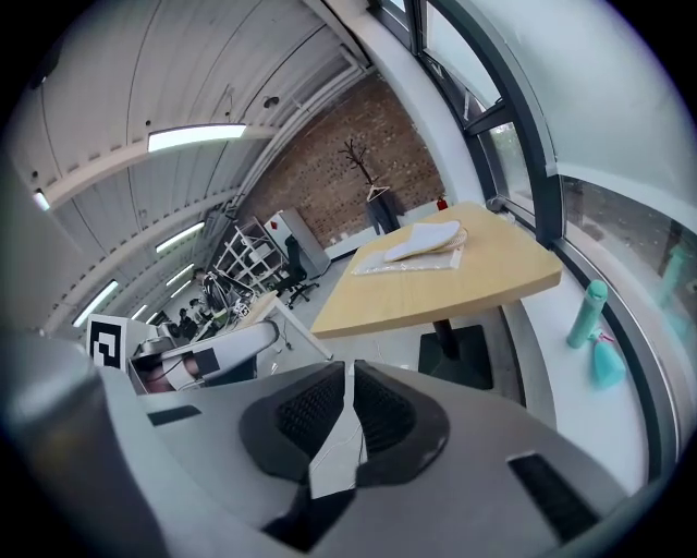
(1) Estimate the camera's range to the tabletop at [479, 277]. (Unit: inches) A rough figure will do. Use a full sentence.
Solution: The depth of the tabletop at [479, 277] is 11 inches.
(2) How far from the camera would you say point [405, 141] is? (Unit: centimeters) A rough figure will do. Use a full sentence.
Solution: The estimated depth of point [405, 141] from the camera is 192 centimeters.
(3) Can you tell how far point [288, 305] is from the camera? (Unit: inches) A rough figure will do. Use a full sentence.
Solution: Point [288, 305] is at a depth of 118 inches.
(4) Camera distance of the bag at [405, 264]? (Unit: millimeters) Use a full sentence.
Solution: The distance between the lens and the bag at [405, 264] is 466 millimeters.
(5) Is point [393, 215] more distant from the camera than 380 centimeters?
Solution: No
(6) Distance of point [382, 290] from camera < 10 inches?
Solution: No
